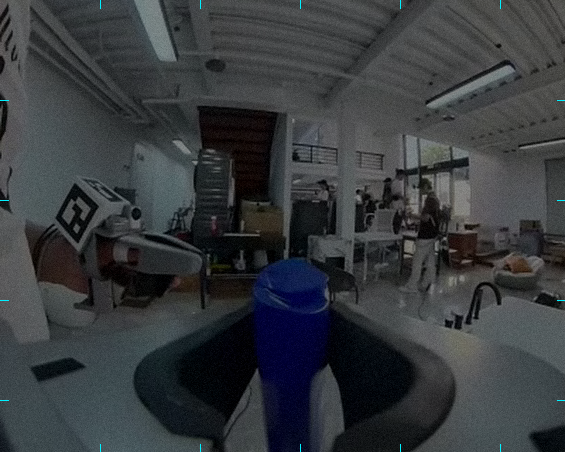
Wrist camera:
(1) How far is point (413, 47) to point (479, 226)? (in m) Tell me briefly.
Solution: Roughly 6.01 metres.
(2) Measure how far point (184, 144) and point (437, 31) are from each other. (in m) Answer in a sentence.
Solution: I get 4.99 metres.
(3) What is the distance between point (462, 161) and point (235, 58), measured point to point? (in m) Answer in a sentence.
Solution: It comes to 6.68 metres.
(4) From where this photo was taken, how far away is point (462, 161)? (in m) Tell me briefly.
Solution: 4.98 metres, roughly.
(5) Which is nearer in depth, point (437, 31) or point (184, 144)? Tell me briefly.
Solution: Point (437, 31), it seems.
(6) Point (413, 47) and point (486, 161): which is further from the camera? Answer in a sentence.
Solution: Point (486, 161) is deeper.
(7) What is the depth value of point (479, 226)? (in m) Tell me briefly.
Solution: Maybe 4.97 metres.
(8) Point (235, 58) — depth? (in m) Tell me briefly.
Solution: 2.02 metres.
